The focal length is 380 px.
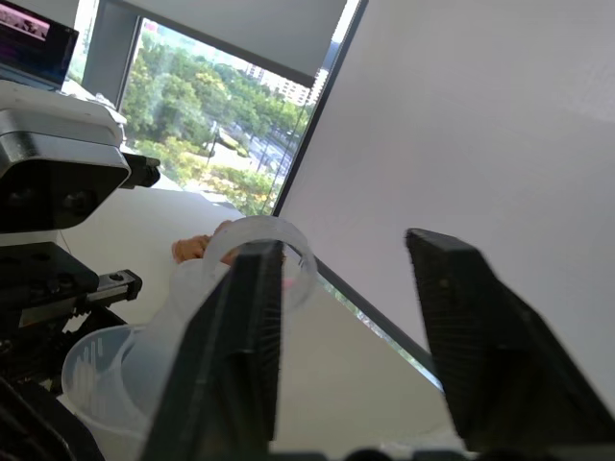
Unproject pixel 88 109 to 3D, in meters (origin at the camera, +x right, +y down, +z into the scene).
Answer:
(-0.074, -0.042, 0.132)

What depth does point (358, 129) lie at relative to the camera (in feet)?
2.468

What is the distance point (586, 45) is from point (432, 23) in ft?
0.808

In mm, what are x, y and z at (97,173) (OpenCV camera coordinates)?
(-70, -19, 129)

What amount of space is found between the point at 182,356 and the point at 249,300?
15mm

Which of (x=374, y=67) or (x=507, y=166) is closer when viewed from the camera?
(x=507, y=166)

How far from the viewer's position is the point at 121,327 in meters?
0.141

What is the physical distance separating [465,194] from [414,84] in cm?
22.3

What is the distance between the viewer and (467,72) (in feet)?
2.003

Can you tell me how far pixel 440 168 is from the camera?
2.062 ft

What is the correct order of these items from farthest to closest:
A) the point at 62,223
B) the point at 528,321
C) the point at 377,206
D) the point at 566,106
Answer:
1. the point at 377,206
2. the point at 566,106
3. the point at 62,223
4. the point at 528,321

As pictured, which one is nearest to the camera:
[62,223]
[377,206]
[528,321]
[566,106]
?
[528,321]

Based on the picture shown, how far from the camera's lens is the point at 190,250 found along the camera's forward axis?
0.522 metres

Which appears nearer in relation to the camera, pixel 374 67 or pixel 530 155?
pixel 530 155

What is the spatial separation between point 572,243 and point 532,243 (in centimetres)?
4.6

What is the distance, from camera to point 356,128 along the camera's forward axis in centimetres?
75.5

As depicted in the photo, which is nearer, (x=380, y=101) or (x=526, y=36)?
(x=526, y=36)

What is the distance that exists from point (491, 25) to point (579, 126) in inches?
8.60

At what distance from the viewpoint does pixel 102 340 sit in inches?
5.34

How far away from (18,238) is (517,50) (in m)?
0.657

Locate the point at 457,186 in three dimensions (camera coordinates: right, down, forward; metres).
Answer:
(0.248, -0.069, 0.607)

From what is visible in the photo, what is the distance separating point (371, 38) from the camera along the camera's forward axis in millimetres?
746

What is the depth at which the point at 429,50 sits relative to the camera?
0.660m
